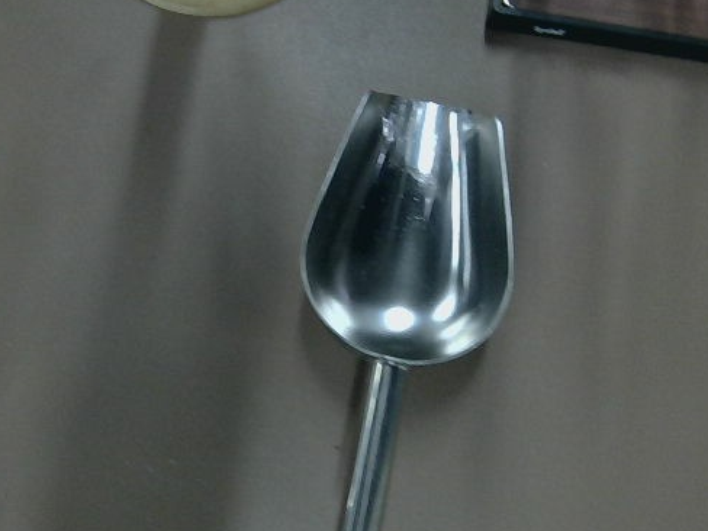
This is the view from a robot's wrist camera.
* **depth reading for the metal scoop at (408,254):** 32.0 centimeters
* **depth to point (334,446):** 33.3 centimeters
* **3D distance between point (334,446) and the metal scoop at (408,254):** 10.2 centimeters
* **deeper of point (643,18) and point (305,248):** point (643,18)
* **direct distance point (366,221)–point (383,273):** 2.7 centimeters
* **point (643,18) to point (691,183) straight line:** 9.5 centimeters
